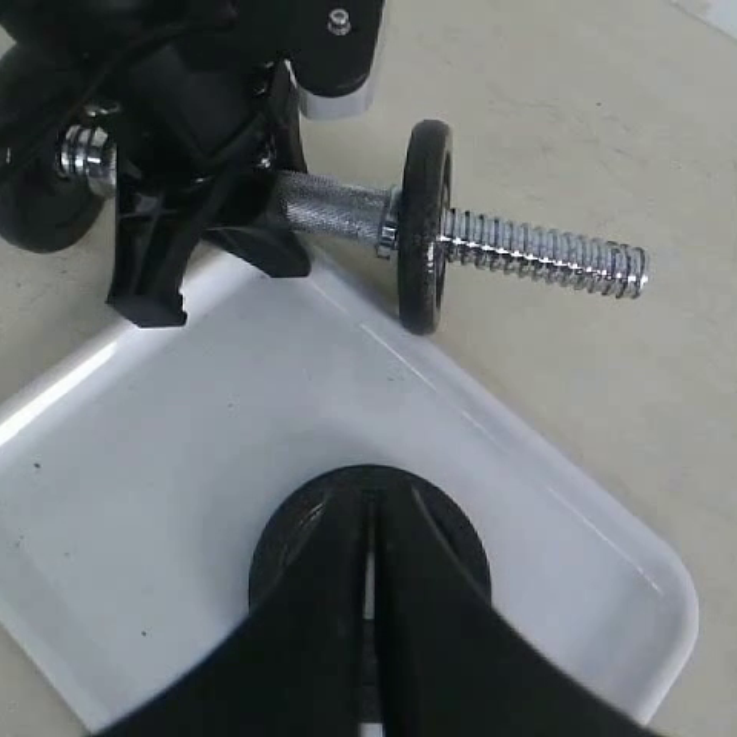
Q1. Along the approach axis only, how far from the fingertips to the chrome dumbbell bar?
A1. 0.187 m

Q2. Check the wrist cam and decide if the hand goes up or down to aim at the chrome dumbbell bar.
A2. Up

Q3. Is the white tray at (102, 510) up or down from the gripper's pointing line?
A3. Down

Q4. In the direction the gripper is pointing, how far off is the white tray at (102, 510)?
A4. 0.156 m

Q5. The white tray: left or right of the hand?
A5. Left

